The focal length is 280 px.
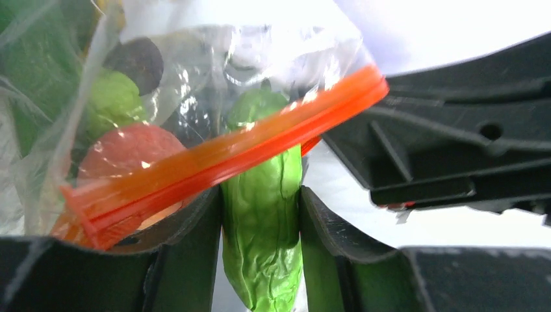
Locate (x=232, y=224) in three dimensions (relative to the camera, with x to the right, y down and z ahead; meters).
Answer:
(-0.019, 0.030, 0.125)

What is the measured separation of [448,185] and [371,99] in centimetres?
6.8

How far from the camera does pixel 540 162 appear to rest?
0.116m

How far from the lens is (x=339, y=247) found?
0.069 metres

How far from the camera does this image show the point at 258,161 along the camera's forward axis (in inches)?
4.26

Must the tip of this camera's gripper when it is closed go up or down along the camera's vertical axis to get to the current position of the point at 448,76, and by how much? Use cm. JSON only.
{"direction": "up", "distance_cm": 5.2}

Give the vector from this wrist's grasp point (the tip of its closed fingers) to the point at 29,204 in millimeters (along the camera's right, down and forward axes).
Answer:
(-205, 23, 90)

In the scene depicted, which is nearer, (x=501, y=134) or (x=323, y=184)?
(x=501, y=134)

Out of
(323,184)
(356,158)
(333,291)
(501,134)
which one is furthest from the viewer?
(323,184)

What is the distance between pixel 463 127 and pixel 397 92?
30mm

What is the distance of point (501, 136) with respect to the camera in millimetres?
110

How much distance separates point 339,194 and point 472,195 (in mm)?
896

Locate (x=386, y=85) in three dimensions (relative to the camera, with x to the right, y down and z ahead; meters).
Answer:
(0.044, -0.029, 0.111)

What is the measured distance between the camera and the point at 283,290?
0.135 metres

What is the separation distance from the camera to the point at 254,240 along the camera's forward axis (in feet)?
0.409

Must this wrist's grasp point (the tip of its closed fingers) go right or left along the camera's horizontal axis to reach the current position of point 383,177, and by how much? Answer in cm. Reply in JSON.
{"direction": "right", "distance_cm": 6.6}

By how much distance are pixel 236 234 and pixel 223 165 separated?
36 millimetres

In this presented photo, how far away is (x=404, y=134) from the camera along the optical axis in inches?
5.07

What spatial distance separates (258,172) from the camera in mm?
122

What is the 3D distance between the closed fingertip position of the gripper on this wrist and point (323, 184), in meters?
0.889

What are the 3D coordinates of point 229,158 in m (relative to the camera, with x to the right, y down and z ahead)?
(-0.017, 0.000, 0.107)

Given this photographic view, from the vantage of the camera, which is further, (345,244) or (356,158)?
(356,158)

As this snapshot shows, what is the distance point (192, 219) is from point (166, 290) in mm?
31

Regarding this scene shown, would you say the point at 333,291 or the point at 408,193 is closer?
the point at 333,291

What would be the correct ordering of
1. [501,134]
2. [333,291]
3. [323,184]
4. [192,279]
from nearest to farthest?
[333,291] → [192,279] → [501,134] → [323,184]

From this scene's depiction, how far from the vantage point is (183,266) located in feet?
0.255

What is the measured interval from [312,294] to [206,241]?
4.2cm
